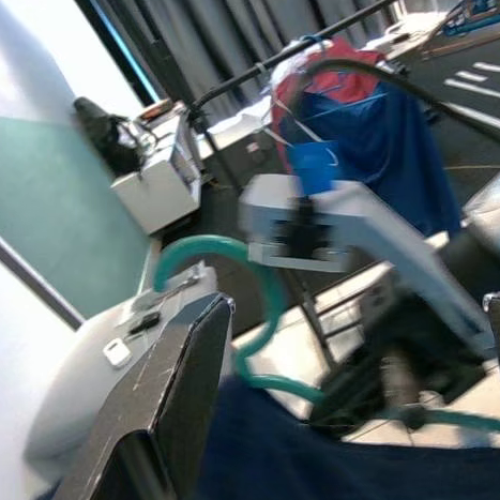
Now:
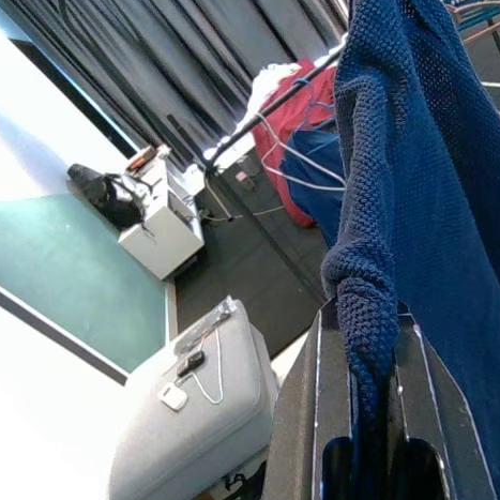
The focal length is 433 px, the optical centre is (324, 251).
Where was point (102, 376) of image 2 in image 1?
[54, 317]
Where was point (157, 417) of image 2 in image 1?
[96, 371]
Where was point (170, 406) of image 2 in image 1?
[111, 362]
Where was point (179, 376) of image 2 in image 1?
[130, 333]
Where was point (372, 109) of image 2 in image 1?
moved
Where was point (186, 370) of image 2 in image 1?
[138, 329]
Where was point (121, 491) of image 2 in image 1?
[41, 440]
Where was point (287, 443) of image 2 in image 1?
on the gripper
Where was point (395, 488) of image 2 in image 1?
on the gripper
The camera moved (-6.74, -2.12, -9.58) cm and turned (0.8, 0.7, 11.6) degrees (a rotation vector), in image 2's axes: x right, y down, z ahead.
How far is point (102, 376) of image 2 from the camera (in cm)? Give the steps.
Same point in image 1: (54, 317)
Lens distortion: small
Corrected for the turn = (54, 317) rotated by (-0.8, -0.7, -11.6) degrees = (65, 378)
Parallax in x = 65 - 102 = -37 px
Pixels from centre = 65 - 324 = -259 px
Depth = (focal length * move right - pixels from centre * move ahead) / parallax = (433 * (-6.74) - (-259) * (-9.58)) / (-37) = (-2918.42 - 2481.22) / (-37) = -5399.64 / (-37) = 145.9 cm
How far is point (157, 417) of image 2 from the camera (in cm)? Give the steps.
Same point in image 1: (96, 371)
Lens distortion: small
Corrected for the turn = (96, 371) rotated by (-0.8, -0.7, -11.6) degrees = (118, 423)
Parallax in x = 118 - 157 = -39 px
Pixels from centre = 118 - 324 = -206 px
Depth = (focal length * move right - pixels from centre * move ahead) / parallax = (433 * (-6.74) - (-206) * (-9.58)) / (-39) = (-2918.42 - 1973.48) / (-39) = -4891.9 / (-39) = 125.4 cm
